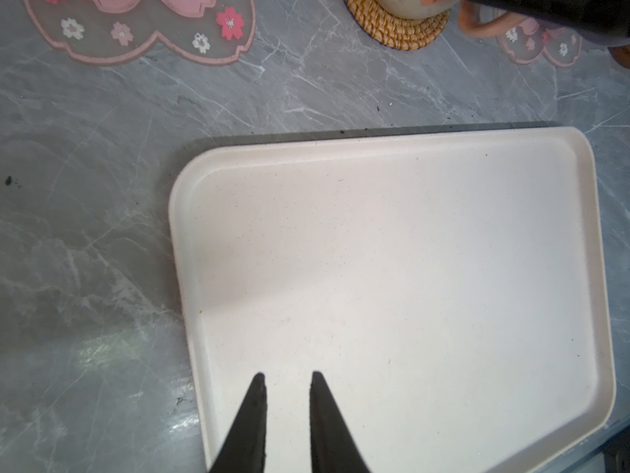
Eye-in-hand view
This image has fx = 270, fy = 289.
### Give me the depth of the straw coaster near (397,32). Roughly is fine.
around 8 inches

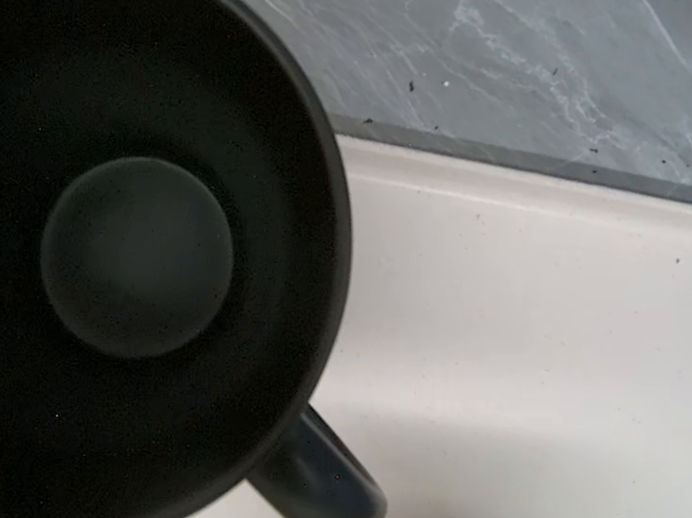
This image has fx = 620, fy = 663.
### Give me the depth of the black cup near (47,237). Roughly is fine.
around 7 inches

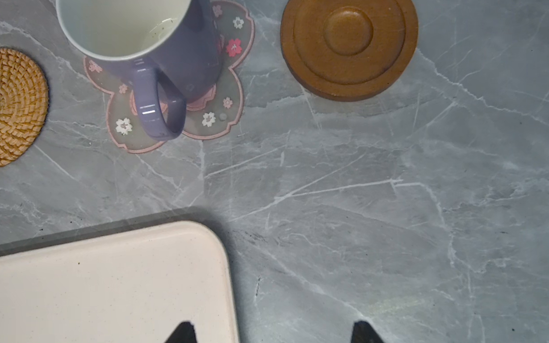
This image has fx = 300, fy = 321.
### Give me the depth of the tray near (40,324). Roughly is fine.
around 9 inches

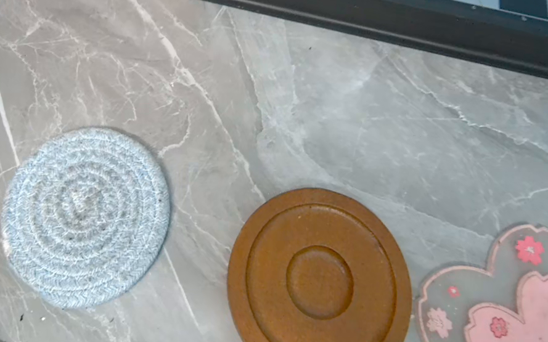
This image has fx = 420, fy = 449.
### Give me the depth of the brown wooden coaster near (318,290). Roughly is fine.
around 10 inches

